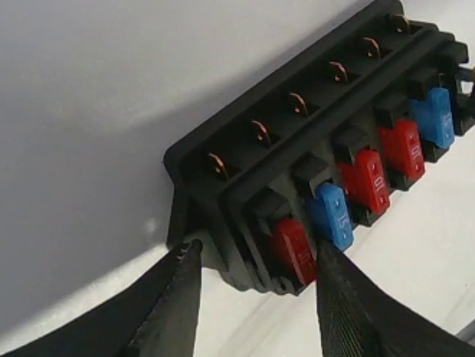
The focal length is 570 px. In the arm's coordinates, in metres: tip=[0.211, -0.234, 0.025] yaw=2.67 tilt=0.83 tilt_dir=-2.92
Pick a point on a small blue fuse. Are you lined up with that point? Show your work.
Small blue fuse: at (326, 208)
Where the gripper would land if lowered vertically: (234, 248)
Error right in the picture ≈ 0.014 m
Error up in the picture ≈ 0.014 m
Picture right, in the arm's axes = (cos(yaw), sin(yaw)) = (cos(2.67), sin(2.67)) = (-0.891, 0.454)
Picture up, in the arm's axes = (-sin(yaw), cos(yaw)) = (-0.454, -0.891)
Move = error right · picture right + error up · picture up = 0.014 · (-0.891, 0.454) + 0.014 · (-0.454, -0.891) = (-0.019, -0.006) m
Goal = tip + move = (0.211, -0.234) + (-0.019, -0.006) = (0.192, -0.240) m
Distance to move = √((-0.019)² + (-0.006)²) = 0.01992 m
Lined up (within 0.02 m)? 0.01992 < 0.02, so yes
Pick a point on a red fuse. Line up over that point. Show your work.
Red fuse: at (364, 179)
Where the gripper would land if lowered vertically: (234, 248)
Error right in the picture ≈ 0.028 m
Error up in the picture ≈ 0.018 m
Picture right, in the arm's axes = (cos(yaw), sin(yaw)) = (cos(2.67), sin(2.67)) = (-0.891, 0.454)
Picture up, in the arm's axes = (-sin(yaw), cos(yaw)) = (-0.454, -0.891)
Move = error right · picture right + error up · picture up = 0.028 · (-0.891, 0.454) + 0.018 · (-0.454, -0.891) = (-0.033, -0.003) m
Goal = tip + move = (0.211, -0.234) + (-0.033, -0.003) = (0.178, -0.237) m
Distance to move = √((-0.033)² + (-0.003)²) = 0.033 m
Lined up already (within 0.02 m)? 0.033 ≥ 0.02, so no
